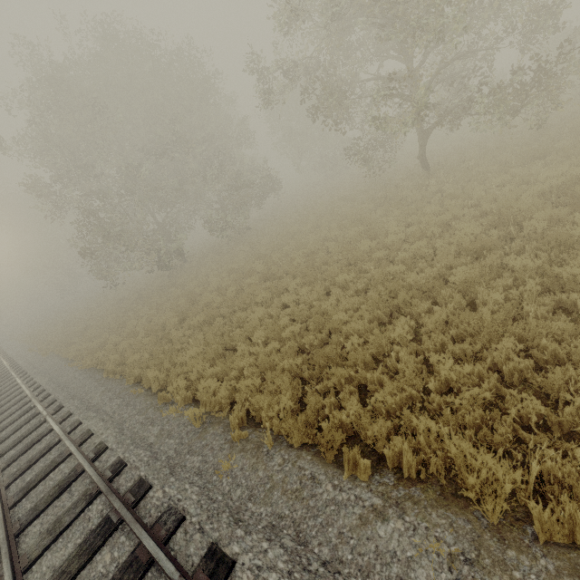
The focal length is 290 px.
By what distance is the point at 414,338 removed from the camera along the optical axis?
651 centimetres

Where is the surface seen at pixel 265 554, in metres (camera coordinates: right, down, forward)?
(-0.30, 3.23, 3.54)

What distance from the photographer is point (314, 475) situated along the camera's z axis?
4.27 metres

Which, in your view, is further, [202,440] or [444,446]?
[202,440]

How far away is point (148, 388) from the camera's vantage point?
9.44 meters

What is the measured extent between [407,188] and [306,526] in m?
16.9

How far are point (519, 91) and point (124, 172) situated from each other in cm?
2267

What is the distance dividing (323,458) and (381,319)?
3887mm

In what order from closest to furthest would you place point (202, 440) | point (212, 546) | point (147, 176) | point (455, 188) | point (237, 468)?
point (212, 546), point (237, 468), point (202, 440), point (455, 188), point (147, 176)

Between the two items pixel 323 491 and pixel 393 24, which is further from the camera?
pixel 393 24

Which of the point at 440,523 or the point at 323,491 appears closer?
the point at 440,523

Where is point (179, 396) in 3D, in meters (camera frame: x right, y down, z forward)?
(-2.83, 2.74, 7.46)

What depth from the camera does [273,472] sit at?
459 cm

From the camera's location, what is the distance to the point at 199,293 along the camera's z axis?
1695 centimetres

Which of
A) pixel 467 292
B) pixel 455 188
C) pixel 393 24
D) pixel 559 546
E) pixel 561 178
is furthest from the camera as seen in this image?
pixel 455 188

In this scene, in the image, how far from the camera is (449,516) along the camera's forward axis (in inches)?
128

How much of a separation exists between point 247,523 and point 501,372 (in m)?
4.63

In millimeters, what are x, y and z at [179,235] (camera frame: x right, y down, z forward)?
(-8668, -4316, 22828)

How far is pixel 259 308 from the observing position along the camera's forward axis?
1017 cm

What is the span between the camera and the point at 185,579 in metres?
3.44

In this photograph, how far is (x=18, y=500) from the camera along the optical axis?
6.55 m

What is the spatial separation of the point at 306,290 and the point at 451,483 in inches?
284
